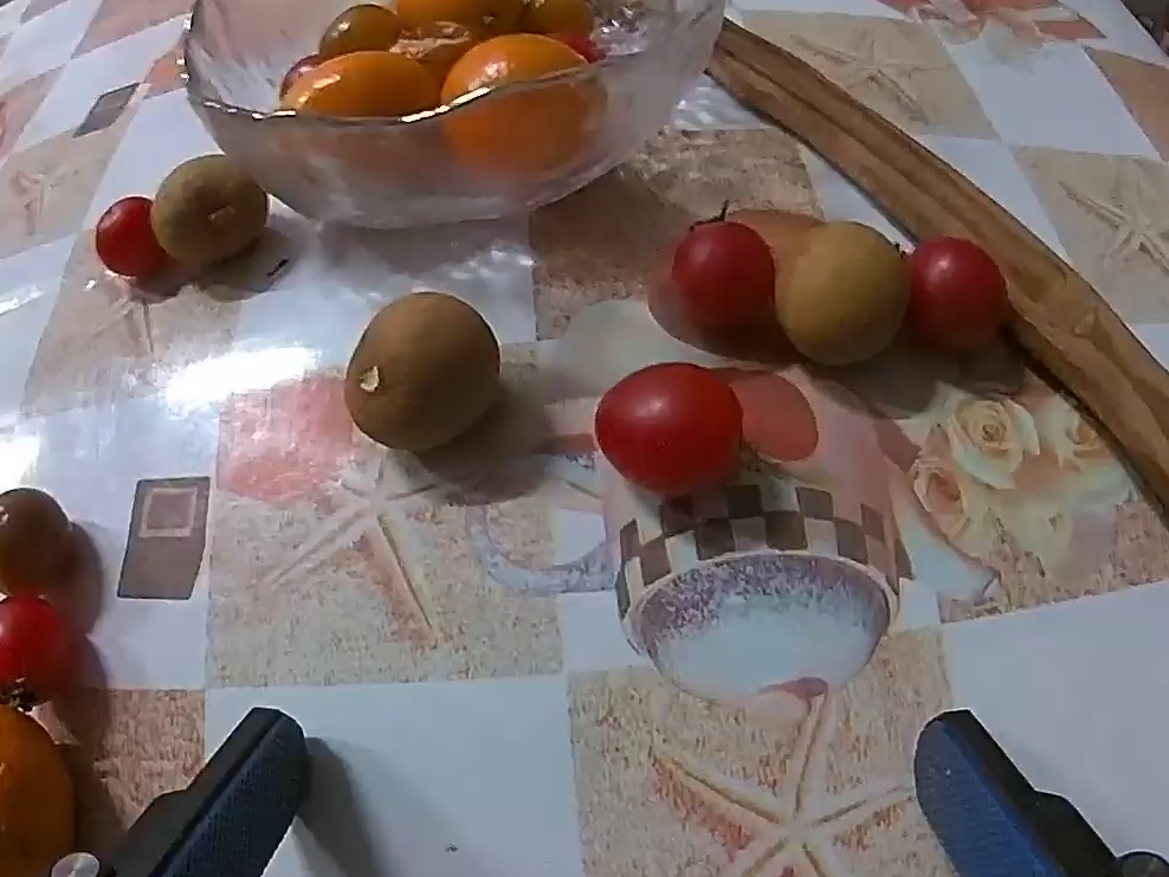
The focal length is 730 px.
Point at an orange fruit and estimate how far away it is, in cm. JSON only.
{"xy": [19, 773], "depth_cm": 8.7}
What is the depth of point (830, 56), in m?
0.176
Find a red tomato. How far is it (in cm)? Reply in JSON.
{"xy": [670, 420], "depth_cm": 11.2}
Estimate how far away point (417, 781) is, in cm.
10.9
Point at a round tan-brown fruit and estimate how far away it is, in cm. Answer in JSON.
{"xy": [426, 361], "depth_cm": 11.2}
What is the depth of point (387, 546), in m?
0.123
